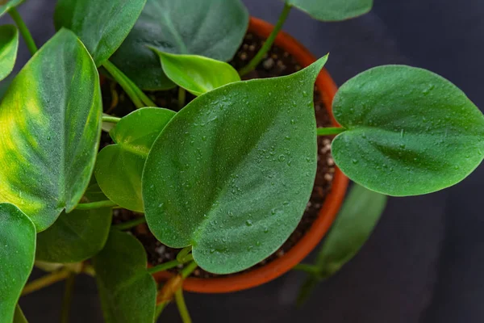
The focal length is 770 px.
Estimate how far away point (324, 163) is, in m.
0.440
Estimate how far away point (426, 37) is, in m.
0.493
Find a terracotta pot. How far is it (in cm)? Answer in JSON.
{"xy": [324, 211], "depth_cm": 42.3}
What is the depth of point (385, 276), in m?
0.491
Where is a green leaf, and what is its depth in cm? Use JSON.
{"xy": [235, 171], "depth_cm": 30.9}
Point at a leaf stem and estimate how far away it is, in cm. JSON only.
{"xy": [128, 86], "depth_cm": 37.1}
